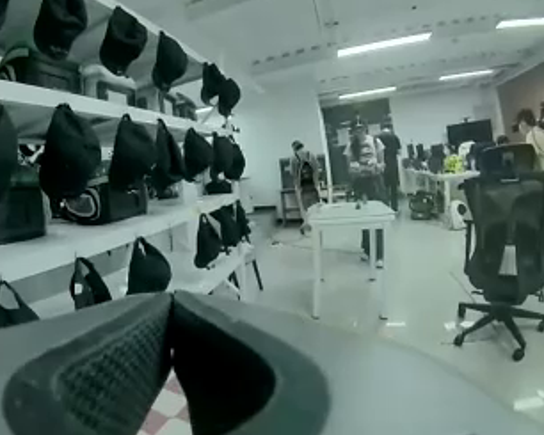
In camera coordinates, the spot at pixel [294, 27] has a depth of 2.91 metres.
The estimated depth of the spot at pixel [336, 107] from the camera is 4.47 metres.
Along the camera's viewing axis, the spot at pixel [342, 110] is 4.46 metres out.
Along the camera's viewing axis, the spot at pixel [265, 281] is 2.88 metres out.
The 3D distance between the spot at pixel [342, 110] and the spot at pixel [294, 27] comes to 1.84 metres.
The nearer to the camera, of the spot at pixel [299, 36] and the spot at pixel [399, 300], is the spot at pixel [399, 300].
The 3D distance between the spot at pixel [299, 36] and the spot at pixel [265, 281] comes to 3.09 metres.
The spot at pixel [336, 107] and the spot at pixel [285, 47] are 1.43 metres apart.
